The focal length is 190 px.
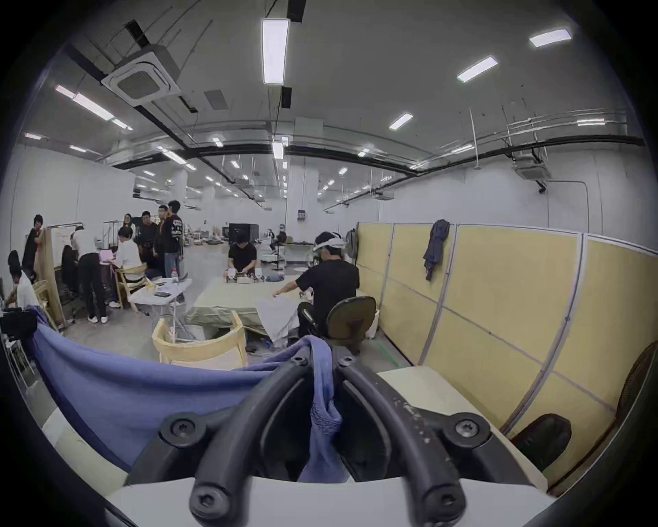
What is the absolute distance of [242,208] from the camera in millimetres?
6545

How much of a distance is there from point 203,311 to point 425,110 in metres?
6.92

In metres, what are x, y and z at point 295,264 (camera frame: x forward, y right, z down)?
(6.157, -1.075, 0.006)

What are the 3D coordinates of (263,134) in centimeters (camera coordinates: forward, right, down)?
(495.0, -205.4, -402.7)

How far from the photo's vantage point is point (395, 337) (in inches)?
78.13

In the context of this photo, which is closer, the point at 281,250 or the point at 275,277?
the point at 275,277

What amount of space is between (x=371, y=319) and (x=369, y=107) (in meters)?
6.20

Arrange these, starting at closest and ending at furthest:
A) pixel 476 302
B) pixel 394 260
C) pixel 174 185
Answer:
1. pixel 476 302
2. pixel 394 260
3. pixel 174 185

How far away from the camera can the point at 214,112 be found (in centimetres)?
434.9

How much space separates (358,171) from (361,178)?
31.0 centimetres

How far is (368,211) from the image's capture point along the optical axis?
7208 millimetres

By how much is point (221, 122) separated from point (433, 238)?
7403 millimetres

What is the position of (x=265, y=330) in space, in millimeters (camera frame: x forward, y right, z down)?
(1816, -644, 671)

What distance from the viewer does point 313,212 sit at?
20.470ft

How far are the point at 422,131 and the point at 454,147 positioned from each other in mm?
1436

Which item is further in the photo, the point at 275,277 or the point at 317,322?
the point at 275,277

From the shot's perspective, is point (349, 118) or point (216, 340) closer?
point (216, 340)

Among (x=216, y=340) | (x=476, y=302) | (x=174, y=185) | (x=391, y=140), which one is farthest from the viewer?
(x=391, y=140)

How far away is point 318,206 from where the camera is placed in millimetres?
6247

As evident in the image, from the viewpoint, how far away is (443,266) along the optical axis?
1.43 m

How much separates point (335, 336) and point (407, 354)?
896 mm

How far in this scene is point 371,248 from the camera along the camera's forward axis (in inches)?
109.52

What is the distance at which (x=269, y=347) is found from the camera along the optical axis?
186.8 cm
